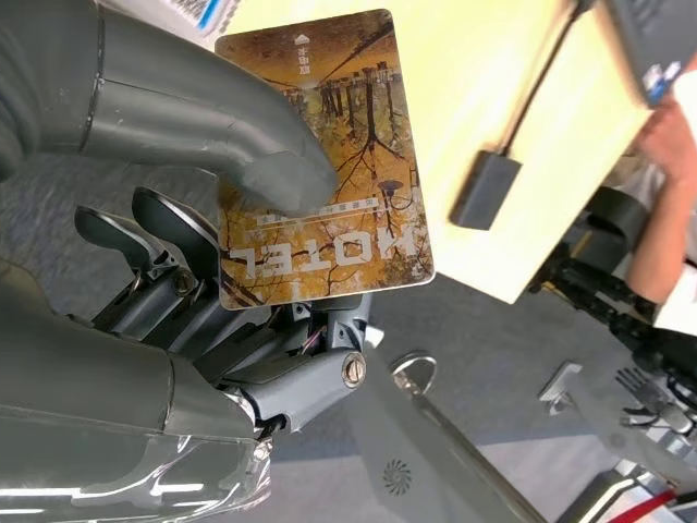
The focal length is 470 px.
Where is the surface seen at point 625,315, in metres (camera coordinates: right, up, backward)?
(1.141, -0.224, -1.988)

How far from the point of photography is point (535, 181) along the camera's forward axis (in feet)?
1.659

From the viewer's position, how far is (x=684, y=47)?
0.507m

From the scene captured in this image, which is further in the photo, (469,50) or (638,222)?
(638,222)

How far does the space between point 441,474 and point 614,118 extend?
3.393 feet

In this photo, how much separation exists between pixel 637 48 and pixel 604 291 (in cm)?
188.6

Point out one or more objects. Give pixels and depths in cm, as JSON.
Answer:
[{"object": "card", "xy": [365, 163], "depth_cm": 12.4}]

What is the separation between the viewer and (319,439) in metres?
1.845

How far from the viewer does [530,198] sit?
51.5cm

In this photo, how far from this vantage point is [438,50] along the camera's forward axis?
0.340 meters

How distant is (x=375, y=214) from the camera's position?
124 mm

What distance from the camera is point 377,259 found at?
0.408ft

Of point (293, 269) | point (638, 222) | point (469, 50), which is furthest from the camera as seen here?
point (638, 222)

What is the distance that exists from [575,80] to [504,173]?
0.409ft

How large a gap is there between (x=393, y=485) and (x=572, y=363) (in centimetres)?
242.7

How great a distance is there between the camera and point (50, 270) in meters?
0.972

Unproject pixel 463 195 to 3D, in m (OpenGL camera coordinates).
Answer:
(0.103, 0.059, -0.431)

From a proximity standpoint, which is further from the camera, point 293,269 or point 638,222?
point 638,222
